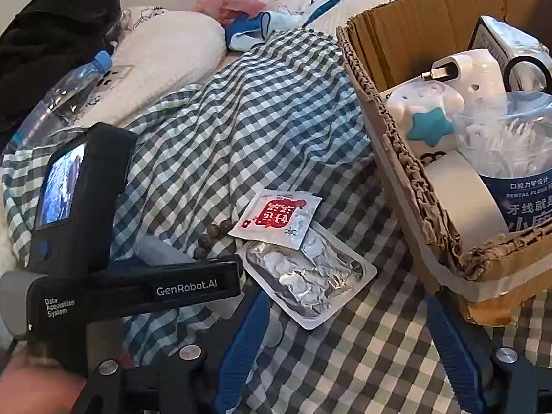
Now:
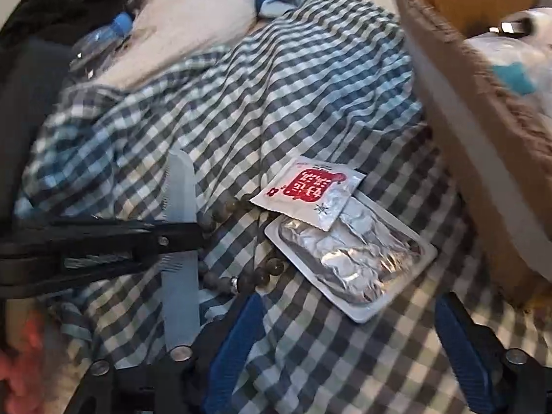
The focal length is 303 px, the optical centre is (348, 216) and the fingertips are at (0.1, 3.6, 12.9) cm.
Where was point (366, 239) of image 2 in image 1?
[316, 261]
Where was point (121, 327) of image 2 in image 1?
[117, 340]
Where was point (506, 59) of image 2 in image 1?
[428, 105]
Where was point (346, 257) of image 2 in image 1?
[299, 277]
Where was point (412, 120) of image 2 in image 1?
[363, 152]
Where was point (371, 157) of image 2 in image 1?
[324, 189]
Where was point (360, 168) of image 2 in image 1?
[318, 195]
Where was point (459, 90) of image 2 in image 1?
[380, 141]
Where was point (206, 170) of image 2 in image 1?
[183, 204]
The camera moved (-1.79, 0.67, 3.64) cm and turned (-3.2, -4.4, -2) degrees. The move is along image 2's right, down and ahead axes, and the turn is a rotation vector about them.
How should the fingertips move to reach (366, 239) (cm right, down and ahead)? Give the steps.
In image 1: (316, 261)
Lens distortion: small
Without the rotation = (316, 261) rotated by (3.2, 4.4, 2) degrees = (338, 243)
Shift in x = 338 − 366 = -28 px
Pixels from centre = 338 − 348 = -10 px
Depth = (focal length × move right − pixels from centre × move ahead) ÷ shift = (303 × (-1.79) − (-10) × 3.64) ÷ (-28) = (-542.37 − (-36.4)) ÷ (-28) = -505.97 ÷ (-28) = 18.1 cm
Right of the camera = (x − centre x) × depth ÷ focal length = (366 − 348) × 18.1 ÷ 303 = 1.1 cm
Down from the camera = (y − centre y) × depth ÷ focal length = (239 − 216) × 18.1 ÷ 303 = 1.4 cm
From the fingertips = (right, down, depth) − fingertips = (1.1, 1.4, 18.1) − (0.1, 3.6, 12.9) = (1.0, -2.2, 5.2) cm
Between the fingers? no
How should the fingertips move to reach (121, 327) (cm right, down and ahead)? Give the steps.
In image 1: (117, 340)
Lens distortion: too large to triangulate
Depth by eye ≈ 16.6 cm
Right of the camera ≈ -16.8 cm
Down from the camera ≈ 8.2 cm
From the fingertips = (right, down, depth) − fingertips = (-16.8, 8.2, 16.6) − (0.1, 3.6, 12.9) = (-16.9, 4.6, 3.7) cm
Between the fingers? no
